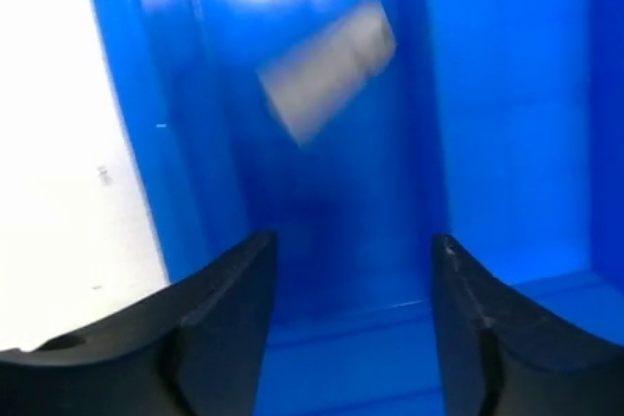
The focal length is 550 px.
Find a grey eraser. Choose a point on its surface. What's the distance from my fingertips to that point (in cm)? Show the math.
Where the fingertips would meet: pixel (350, 244), depth ≈ 14.9 cm
Grey eraser: pixel (328, 73), depth ≈ 21.6 cm
Ahead = object depth − fingertip depth = 21.6 − 14.9 = 6.7 cm
Right of the fingertips ≈ -1.1 cm
Down from the fingertips ≈ -6.0 cm
Distance = √(ahead² + right² + down²) = √(6.7² + (-1.1)² + (-6.0)²) = 9.1 cm
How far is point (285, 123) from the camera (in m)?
0.226
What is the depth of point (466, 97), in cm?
23.9
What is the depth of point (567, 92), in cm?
24.4
